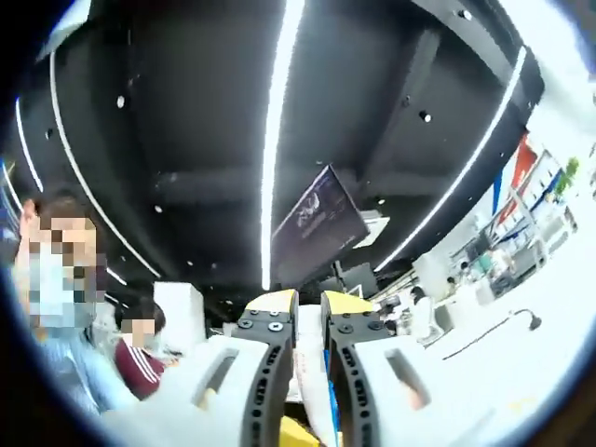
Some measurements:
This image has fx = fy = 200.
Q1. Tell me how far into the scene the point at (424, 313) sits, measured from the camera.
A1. Around 6.5 feet.

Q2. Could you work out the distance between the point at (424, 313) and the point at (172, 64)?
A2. My estimate is 14.0 feet.

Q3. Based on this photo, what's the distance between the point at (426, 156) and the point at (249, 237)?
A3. Approximately 11.9 feet.

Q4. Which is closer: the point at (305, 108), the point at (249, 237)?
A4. The point at (305, 108) is the nearer one.

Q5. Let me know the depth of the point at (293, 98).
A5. 6.8 feet from the camera.

